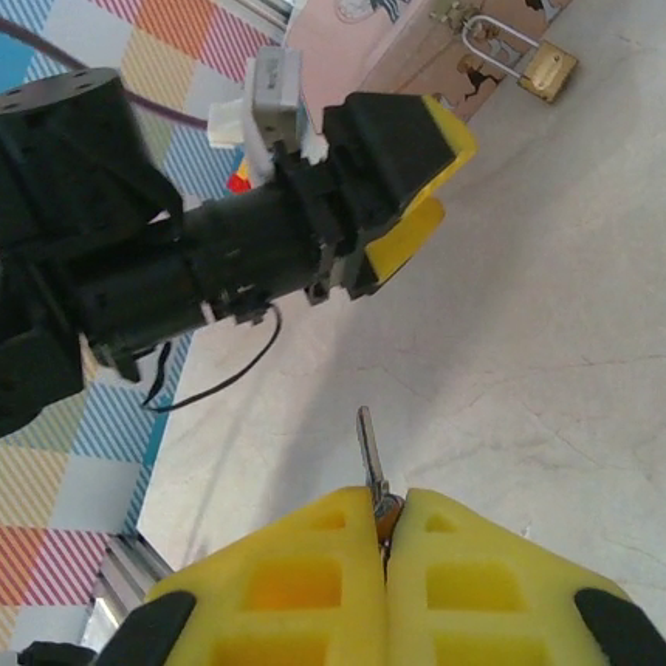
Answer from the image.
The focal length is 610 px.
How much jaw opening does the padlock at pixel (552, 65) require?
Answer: 26 millimeters.
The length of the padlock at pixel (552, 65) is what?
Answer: 75 millimeters.
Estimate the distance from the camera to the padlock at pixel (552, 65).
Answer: 368 millimeters.
